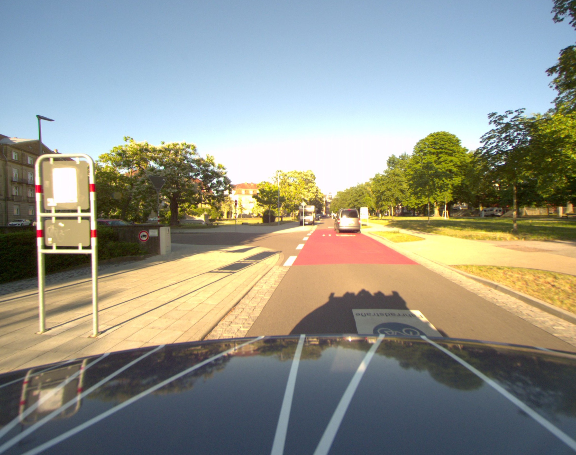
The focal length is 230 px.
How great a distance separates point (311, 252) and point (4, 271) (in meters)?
11.1

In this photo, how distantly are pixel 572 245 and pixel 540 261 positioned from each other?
4.12 meters

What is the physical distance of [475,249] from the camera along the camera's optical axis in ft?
29.7

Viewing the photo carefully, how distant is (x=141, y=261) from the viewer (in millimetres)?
8170

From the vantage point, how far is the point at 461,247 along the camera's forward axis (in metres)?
9.64

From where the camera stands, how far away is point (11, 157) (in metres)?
53.7

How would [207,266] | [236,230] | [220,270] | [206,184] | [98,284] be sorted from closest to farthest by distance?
[98,284] → [220,270] → [207,266] → [236,230] → [206,184]

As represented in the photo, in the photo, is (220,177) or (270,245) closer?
(270,245)

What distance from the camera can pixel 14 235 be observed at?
362 inches

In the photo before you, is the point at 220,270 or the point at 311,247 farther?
the point at 311,247

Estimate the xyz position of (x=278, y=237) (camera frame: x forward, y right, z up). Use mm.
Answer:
(15807, -583, -672)

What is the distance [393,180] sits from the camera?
31735mm

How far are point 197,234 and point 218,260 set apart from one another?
520 inches

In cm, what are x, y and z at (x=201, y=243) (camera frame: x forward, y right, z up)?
(1434, -507, -90)

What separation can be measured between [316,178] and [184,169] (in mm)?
51053

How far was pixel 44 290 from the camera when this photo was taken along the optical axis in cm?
553

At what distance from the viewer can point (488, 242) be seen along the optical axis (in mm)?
10340

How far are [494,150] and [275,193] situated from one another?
80.3 ft

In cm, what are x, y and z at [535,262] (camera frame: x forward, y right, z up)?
(644, 725, -102)

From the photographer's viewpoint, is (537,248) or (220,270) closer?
(220,270)

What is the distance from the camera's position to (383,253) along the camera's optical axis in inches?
364

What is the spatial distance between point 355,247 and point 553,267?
6.33 metres

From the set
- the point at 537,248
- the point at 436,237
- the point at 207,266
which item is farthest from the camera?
the point at 436,237
